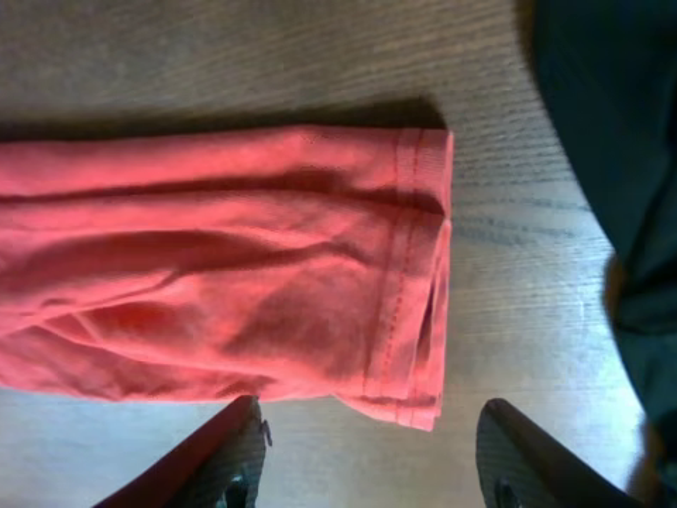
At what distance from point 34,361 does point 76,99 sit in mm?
125

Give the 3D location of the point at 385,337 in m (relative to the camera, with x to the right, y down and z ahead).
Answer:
(0.016, 0.027, 0.147)

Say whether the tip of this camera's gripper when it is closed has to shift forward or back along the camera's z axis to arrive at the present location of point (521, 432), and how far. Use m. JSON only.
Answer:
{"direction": "back", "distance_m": 0.022}

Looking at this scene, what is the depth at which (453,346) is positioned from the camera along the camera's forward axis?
0.616 ft

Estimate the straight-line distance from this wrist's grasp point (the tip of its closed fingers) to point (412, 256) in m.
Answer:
0.059

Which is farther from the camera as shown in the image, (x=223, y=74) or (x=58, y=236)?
(x=58, y=236)

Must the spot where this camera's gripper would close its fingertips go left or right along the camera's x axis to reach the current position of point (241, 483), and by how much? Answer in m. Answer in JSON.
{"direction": "left", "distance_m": 0.024}

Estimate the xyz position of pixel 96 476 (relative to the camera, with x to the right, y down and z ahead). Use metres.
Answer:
(-0.166, 0.154, 0.326)

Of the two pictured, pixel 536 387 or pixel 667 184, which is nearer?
pixel 667 184

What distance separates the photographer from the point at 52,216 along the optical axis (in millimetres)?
177

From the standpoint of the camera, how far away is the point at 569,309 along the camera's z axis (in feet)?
0.541

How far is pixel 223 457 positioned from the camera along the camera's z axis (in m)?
0.073

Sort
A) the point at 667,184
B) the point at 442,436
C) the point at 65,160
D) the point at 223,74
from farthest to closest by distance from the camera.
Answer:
the point at 442,436 > the point at 65,160 > the point at 223,74 > the point at 667,184

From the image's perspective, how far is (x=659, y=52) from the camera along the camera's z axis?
0.357 ft

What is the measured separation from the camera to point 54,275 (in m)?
0.183

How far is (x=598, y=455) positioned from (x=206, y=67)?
22.9 cm

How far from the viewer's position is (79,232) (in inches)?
7.02

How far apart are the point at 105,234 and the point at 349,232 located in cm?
9.6

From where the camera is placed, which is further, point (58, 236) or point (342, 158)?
point (58, 236)

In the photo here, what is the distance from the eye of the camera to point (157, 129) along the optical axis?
166 mm

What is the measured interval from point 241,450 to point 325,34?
11.4cm

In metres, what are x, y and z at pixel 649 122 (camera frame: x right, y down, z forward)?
(0.084, -0.035, 0.116)

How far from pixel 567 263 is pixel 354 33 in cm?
10.4

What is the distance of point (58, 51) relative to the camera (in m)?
0.159

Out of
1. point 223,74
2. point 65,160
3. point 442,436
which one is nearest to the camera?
point 223,74

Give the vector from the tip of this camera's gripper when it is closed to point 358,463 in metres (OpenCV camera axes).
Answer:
(0.005, 0.079, 0.153)

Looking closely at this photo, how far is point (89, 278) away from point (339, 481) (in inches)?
6.86
